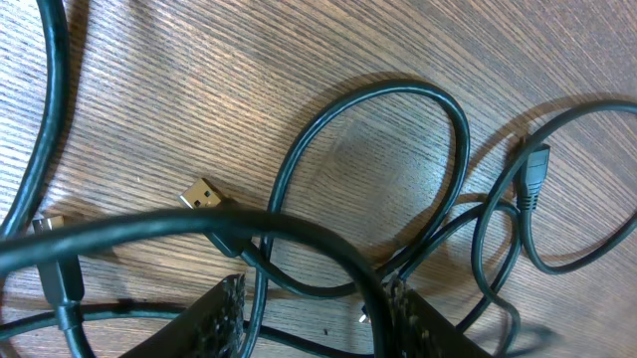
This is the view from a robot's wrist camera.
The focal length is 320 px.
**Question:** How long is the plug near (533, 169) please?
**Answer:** 40 mm

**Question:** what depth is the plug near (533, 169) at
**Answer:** 173 mm

